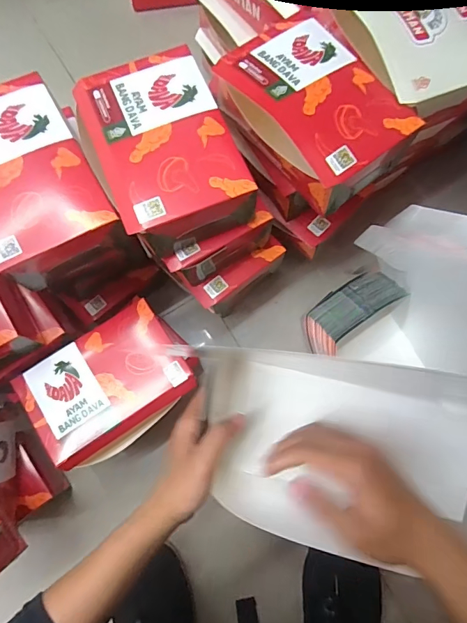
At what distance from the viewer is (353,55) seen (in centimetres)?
39.8

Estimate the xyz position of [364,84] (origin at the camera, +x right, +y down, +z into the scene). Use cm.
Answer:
(12.3, -21.3, 38.4)

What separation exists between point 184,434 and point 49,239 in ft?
0.683

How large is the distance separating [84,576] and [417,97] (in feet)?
1.651

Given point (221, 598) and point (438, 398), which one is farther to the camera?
point (221, 598)

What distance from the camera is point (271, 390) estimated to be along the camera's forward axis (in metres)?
0.387

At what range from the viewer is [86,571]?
32.6 centimetres

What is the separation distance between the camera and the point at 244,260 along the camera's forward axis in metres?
0.485

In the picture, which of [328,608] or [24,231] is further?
[328,608]

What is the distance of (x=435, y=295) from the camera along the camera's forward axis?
1.641 ft

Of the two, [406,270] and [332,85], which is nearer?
[332,85]

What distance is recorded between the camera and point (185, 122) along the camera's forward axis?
37.7 centimetres

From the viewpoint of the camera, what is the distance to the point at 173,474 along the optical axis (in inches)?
13.82

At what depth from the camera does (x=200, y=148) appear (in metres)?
0.370

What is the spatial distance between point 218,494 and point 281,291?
32.6cm

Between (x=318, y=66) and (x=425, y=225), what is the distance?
270 mm

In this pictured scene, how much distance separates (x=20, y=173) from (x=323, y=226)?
0.321m

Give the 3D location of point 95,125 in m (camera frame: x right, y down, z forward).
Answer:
(-0.127, -0.172, 0.378)

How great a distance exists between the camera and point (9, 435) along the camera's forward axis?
48.4 cm

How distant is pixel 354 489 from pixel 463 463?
0.409 ft

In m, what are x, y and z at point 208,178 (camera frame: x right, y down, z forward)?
(-0.022, -0.119, 0.364)
